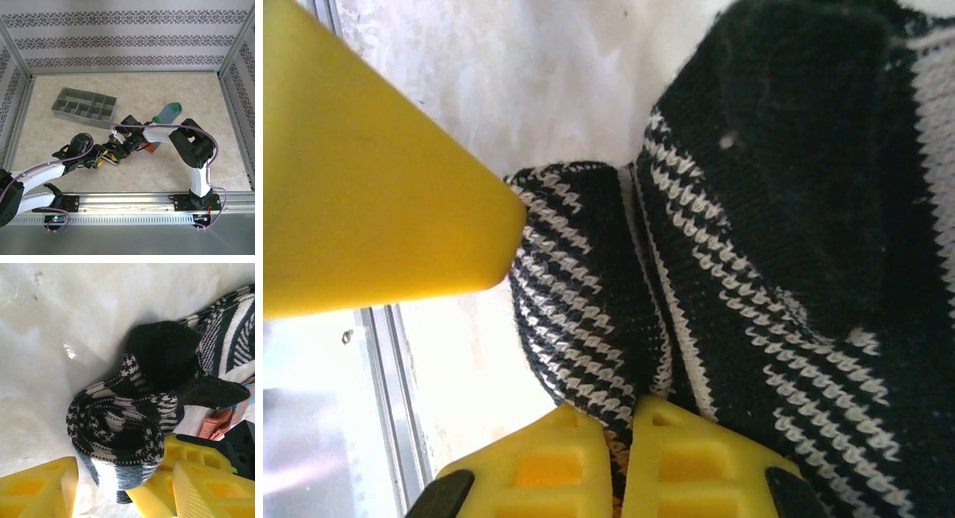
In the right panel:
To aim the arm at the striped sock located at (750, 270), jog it 23 mm right and 40 mm up.
